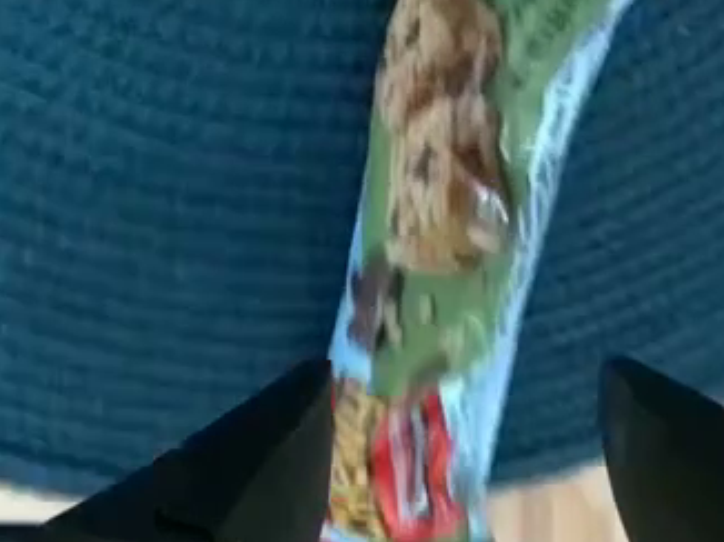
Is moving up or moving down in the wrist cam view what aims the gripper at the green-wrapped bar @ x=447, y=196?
up
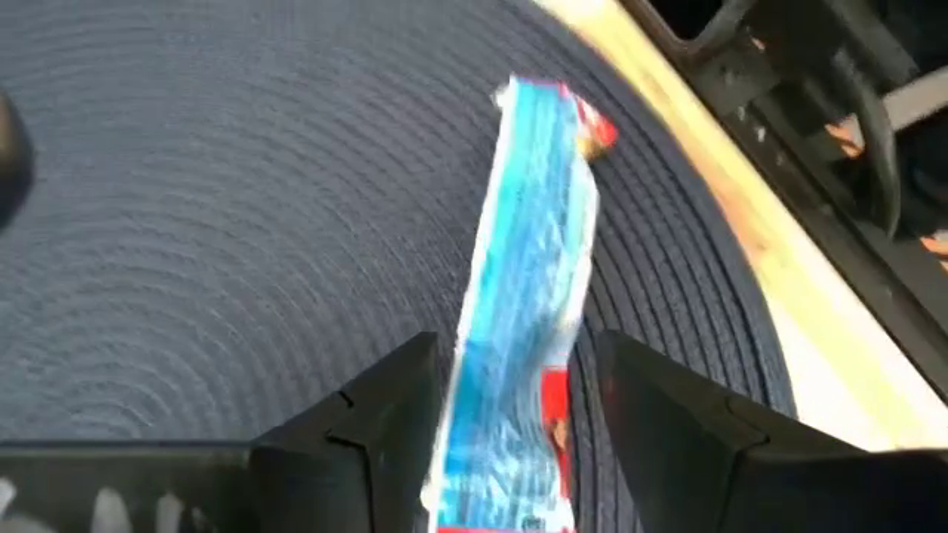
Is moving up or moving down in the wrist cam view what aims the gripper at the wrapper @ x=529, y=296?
up
